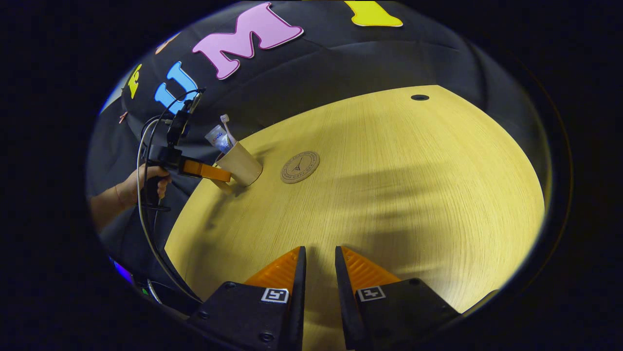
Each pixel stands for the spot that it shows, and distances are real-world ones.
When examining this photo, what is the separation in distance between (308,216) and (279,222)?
54 mm

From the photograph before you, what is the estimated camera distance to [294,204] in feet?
0.823

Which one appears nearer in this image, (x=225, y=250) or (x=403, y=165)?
(x=403, y=165)

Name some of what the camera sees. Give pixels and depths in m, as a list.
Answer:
- cup (241, 165): 0.335 m
- toothpaste (217, 137): 0.303 m
- coaster (300, 166): 0.319 m
- round yellow wooden table (414, 195): 0.161 m

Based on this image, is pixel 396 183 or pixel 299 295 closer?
pixel 299 295

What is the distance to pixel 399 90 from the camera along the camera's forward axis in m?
0.366

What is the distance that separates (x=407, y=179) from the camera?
0.594 feet

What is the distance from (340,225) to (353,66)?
498mm

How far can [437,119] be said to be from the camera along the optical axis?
216 mm

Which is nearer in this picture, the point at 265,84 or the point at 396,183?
the point at 396,183

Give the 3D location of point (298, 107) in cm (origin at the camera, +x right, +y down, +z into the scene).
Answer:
(-5.3, -30.9, 53.3)

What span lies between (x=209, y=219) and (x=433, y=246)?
49.8 cm

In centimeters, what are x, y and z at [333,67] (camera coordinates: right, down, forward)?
(6.5, -39.9, 36.2)

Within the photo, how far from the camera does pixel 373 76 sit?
368 mm

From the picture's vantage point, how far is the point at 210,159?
0.823 meters

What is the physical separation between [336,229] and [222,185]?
0.285m

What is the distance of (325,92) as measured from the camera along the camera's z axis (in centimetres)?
45.9

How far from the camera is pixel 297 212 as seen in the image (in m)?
0.236
